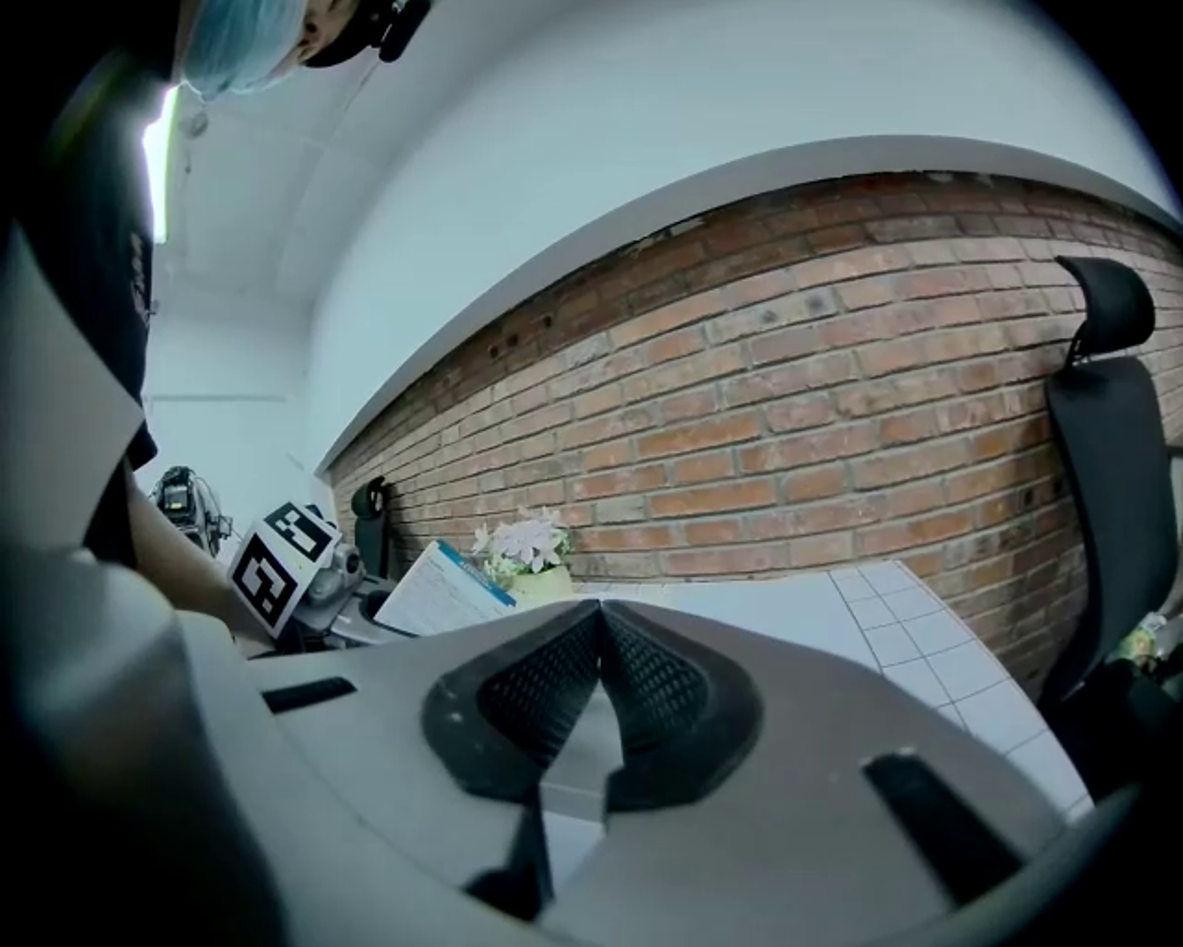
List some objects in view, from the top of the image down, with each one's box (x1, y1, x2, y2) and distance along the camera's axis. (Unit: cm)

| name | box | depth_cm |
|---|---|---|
| black office chair | [351, 477, 390, 579] | 100.7 |
| white flower bouquet | [471, 507, 573, 586] | 49.1 |

